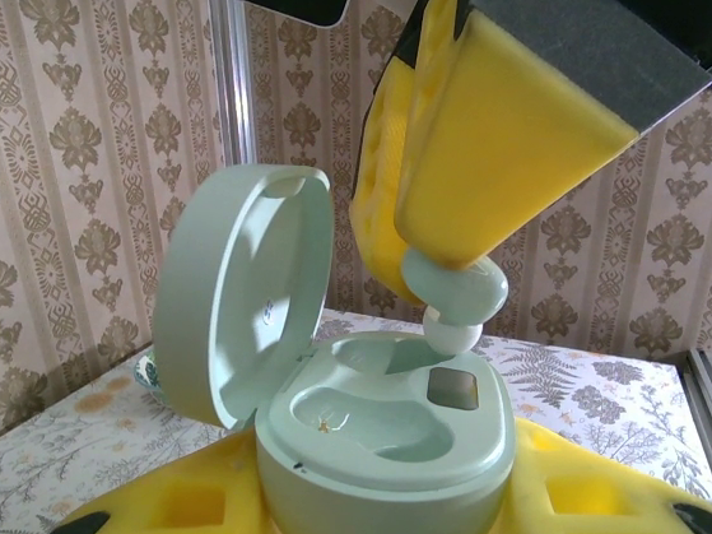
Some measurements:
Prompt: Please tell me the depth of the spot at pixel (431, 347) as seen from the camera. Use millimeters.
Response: 97 millimeters

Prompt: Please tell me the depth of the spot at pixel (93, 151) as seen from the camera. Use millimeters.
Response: 630 millimeters

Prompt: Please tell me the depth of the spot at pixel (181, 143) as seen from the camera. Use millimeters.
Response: 762 millimeters

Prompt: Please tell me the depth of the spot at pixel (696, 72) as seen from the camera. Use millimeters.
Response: 92 millimeters

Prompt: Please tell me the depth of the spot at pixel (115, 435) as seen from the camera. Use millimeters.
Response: 542 millimeters

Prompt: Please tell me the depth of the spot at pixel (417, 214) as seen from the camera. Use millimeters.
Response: 85 millimeters

